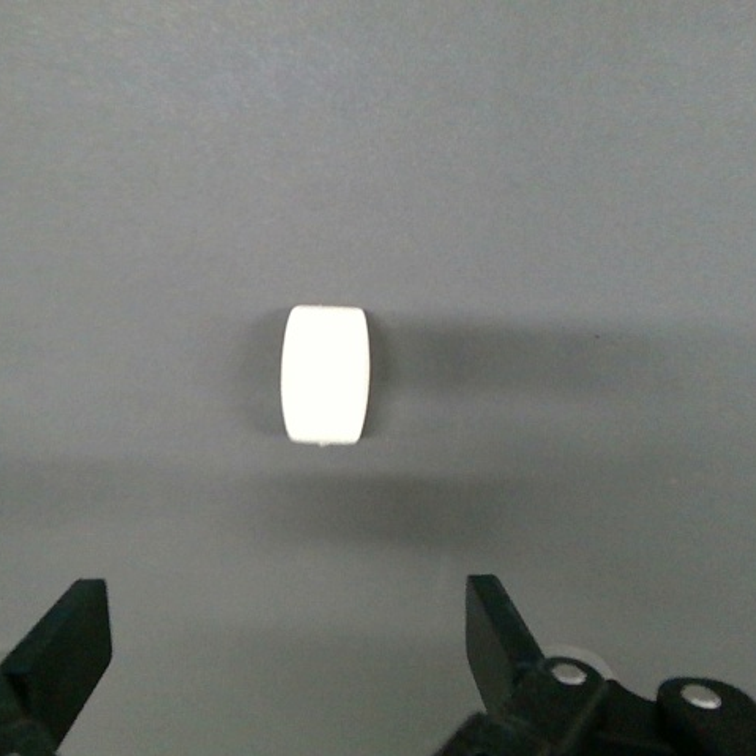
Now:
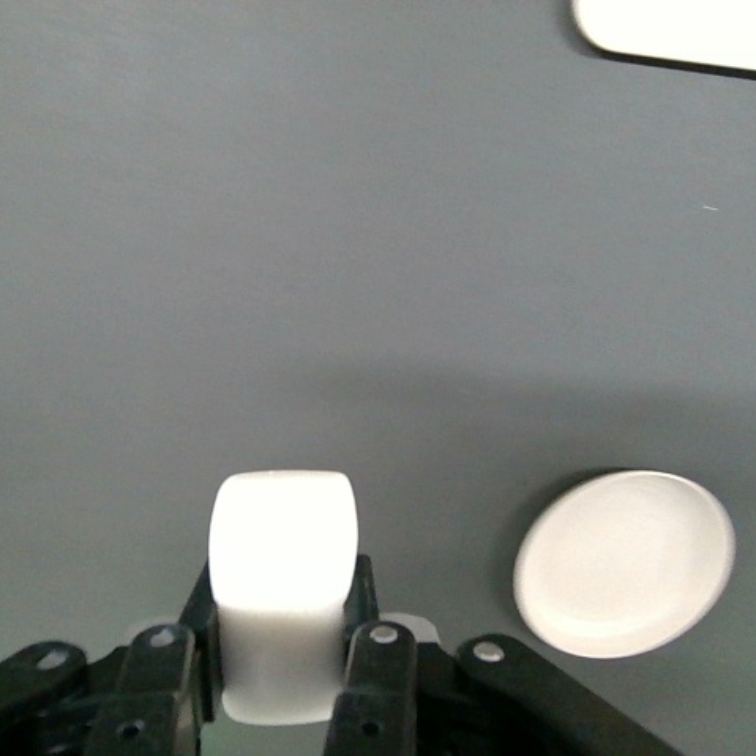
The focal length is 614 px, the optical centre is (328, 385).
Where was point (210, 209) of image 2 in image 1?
[565, 317]
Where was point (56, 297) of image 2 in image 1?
[309, 460]
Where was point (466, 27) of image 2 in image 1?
out of view
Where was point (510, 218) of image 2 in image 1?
out of view
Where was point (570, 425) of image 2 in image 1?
out of view
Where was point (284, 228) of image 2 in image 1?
[682, 341]
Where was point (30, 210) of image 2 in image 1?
[277, 333]
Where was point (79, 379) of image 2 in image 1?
[336, 574]
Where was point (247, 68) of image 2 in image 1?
[651, 85]
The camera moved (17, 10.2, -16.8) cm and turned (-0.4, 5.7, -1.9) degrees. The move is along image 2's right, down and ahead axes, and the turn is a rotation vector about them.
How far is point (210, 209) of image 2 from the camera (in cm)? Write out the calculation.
Match in image 1: (565, 317)
Lens distortion: small
With the camera's turn undone = (565, 317) rotated by (0.4, -5.7, 1.9) degrees = (499, 322)
Parallax in x = 499 - 210 = 289 px
Pixels from centre = 499 - 328 = 171 px
Depth = (focal length * move right - pixels from centre * move ahead) / parallax = (614 * 17 - 171 * (-16.8)) / 289 = (10438 - (-2872.8)) / 289 = 13310.8 / 289 = 46.1 cm
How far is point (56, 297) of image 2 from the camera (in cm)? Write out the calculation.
Match in image 1: (309, 460)
Lens distortion: small
With the camera's turn undone = (309, 460) rotated by (0.4, -5.7, 1.9) degrees = (245, 455)
Parallax in x = 245 - 56 = 189 px
Pixels from centre = 245 - 328 = -83 px
Depth = (focal length * move right - pixels from centre * move ahead) / parallax = (614 * 17 - (-83) * (-16.8)) / 189 = (10438 - 1394.4) / 189 = 9043.6 / 189 = 47.8 cm
